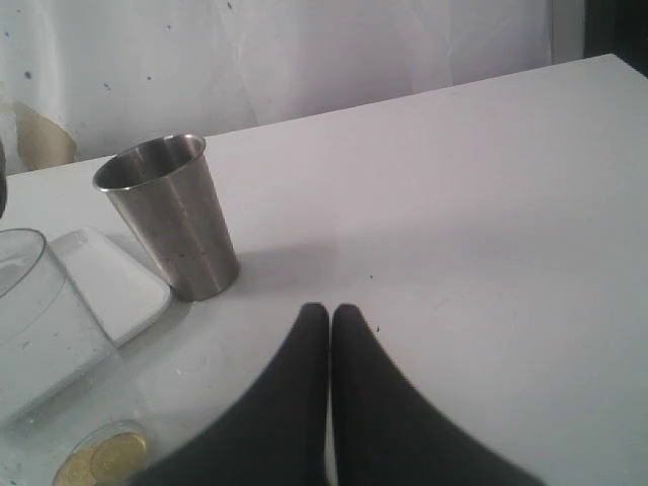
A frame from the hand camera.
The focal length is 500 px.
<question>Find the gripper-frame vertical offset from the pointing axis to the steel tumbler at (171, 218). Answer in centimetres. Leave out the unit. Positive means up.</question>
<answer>-6.4</answer>
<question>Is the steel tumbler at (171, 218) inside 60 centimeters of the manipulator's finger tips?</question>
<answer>yes</answer>
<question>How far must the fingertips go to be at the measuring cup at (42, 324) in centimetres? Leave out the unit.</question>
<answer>17.8</answer>
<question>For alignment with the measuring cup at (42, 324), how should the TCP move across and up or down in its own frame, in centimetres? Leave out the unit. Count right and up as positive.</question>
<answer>[-13.2, -5.5]</answer>
